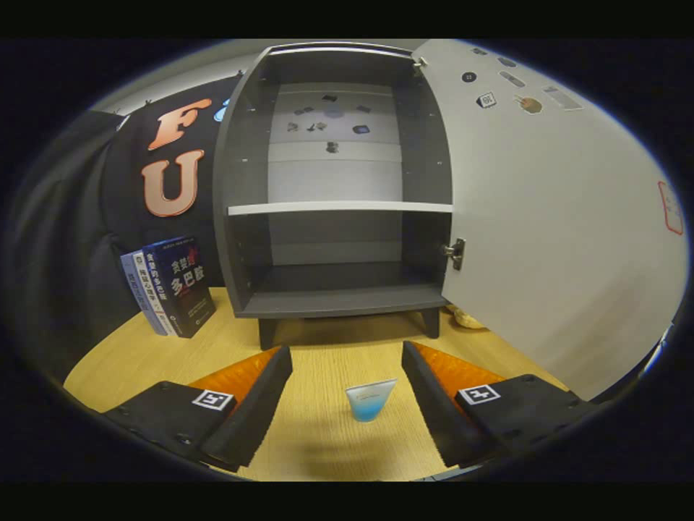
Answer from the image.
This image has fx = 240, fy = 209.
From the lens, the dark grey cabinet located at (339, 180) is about 62 cm away.
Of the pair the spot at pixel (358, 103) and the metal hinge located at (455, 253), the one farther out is the spot at pixel (358, 103).
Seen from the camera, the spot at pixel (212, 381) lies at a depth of 9 cm.
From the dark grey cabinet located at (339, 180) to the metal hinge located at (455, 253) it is 39 cm.
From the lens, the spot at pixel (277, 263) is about 65 cm away.
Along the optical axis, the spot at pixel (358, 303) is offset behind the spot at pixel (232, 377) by 33 cm.
